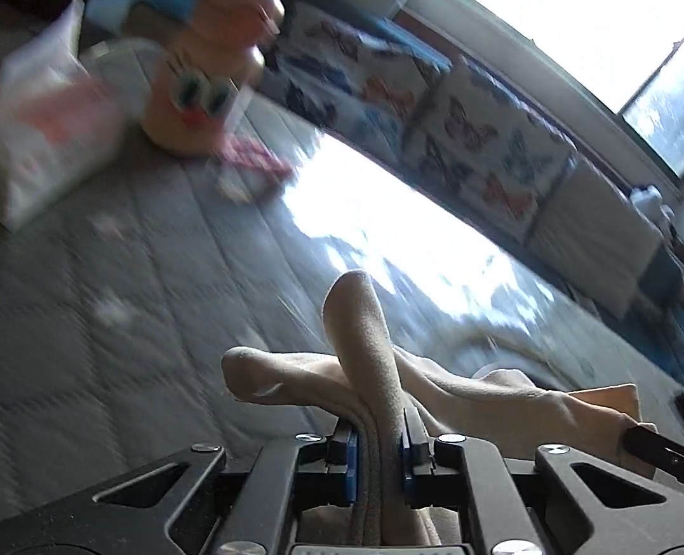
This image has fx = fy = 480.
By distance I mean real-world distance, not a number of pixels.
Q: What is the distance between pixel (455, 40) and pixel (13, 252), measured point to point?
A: Just about 8.0 ft.
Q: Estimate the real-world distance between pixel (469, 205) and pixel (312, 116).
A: Around 2.3 ft, point to point.
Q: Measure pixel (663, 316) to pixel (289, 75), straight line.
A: Roughly 6.7 ft.
